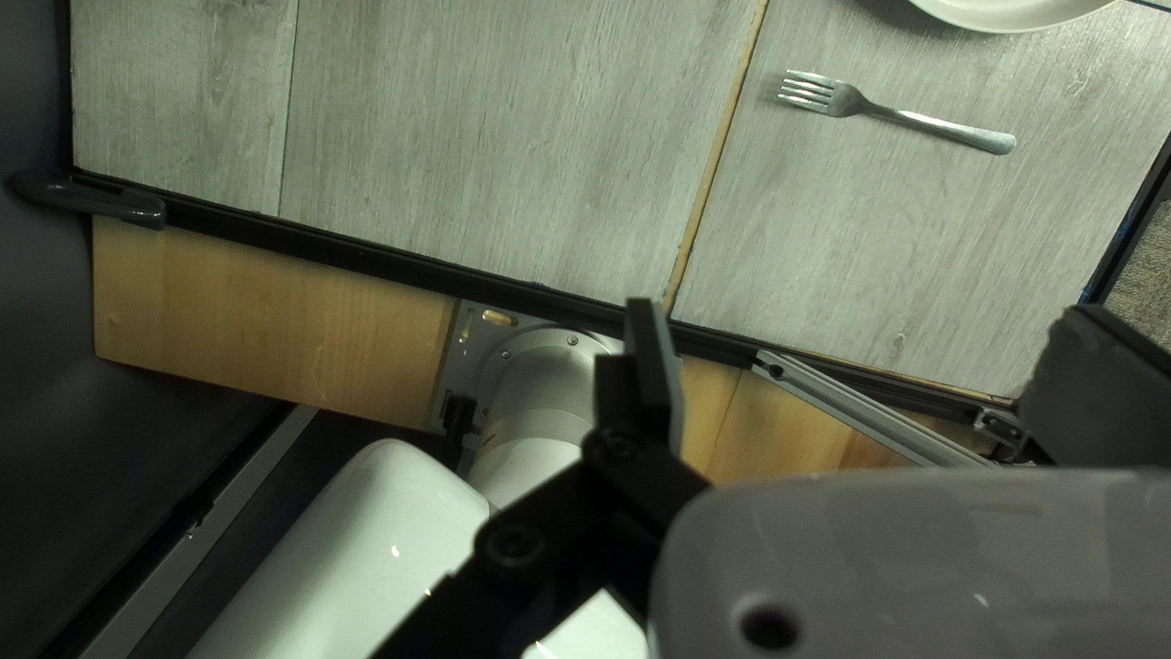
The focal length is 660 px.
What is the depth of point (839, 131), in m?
0.47
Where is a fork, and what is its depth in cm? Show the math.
Position in the image: (815, 92)
Opposite edges: (782, 83), (1013, 147)
Size in pixels = √((1013 - 782)² + (147 - 83)²) = 240 px
Real size ≈ 17.4 cm
Distance from the camera = focal length × real size / size in pixels = 660 × 17.4 / 240 = 47.8 cm
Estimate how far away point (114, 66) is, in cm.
47.3
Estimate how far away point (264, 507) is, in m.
0.70
